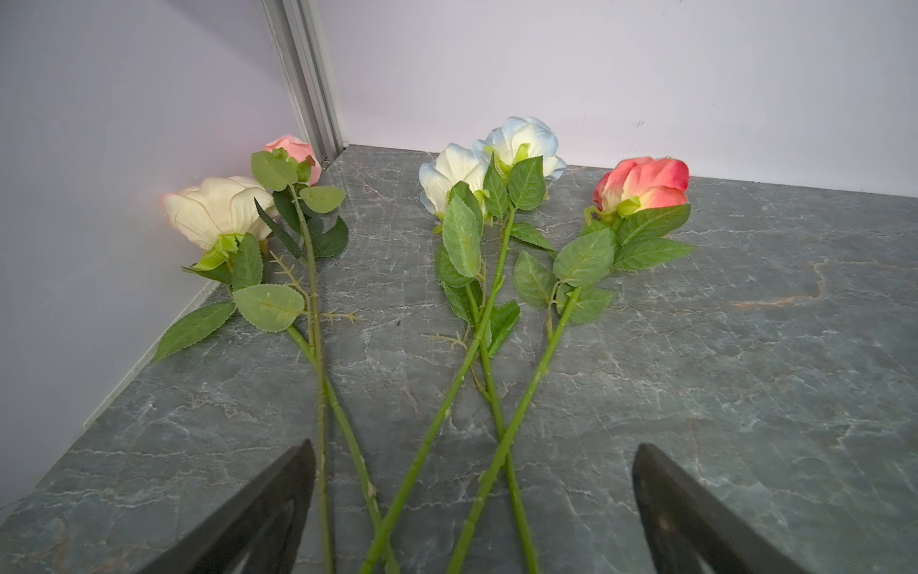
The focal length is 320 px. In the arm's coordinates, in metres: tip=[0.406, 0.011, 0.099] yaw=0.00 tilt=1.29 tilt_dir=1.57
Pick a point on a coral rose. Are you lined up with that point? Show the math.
Coral rose: pixel (646, 183)
Spot straight below the gripper: (459, 538)
Error right in the image ≈ 0.155 m
Error up in the image ≈ 0.212 m
Image right, in the arm's axes = (cos(yaw), sin(yaw)) = (cos(0.00), sin(0.00)) = (1.000, 0.000)
Image up, in the arm's axes = (-sin(yaw), cos(yaw)) = (0.000, 1.000)
Move = error right × image right + error up × image up = 0.155 × (1.000, 0.000) + 0.212 × (0.000, 1.000) = (0.155, 0.212) m
Target = tip + move = (0.406, 0.011) + (0.155, 0.212) = (0.561, 0.223) m
Length of the move = √(0.155² + 0.212²) = 0.263 m
Lined up (within 0.02 m)? 0.263 ≥ 0.02, so no
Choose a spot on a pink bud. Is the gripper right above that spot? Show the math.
Pink bud: pixel (293, 149)
Spot straight below the gripper: (459, 538)
Error right in the image ≈ -0.168 m
Error up in the image ≈ 0.292 m
Image right, in the arm's axes = (cos(yaw), sin(yaw)) = (cos(0.00), sin(0.00)) = (1.000, 0.000)
Image up, in the arm's axes = (-sin(yaw), cos(yaw)) = (0.000, 1.000)
Move = error right × image right + error up × image up = -0.168 × (1.000, 0.000) + 0.292 × (0.000, 1.000) = (-0.168, 0.292) m
Target = tip + move = (0.406, 0.011) + (-0.168, 0.292) = (0.238, 0.303) m
Length of the move = √((-0.168)² + 0.292²) = 0.337 m
Lined up (within 0.02 m)? 0.337 ≥ 0.02, so no
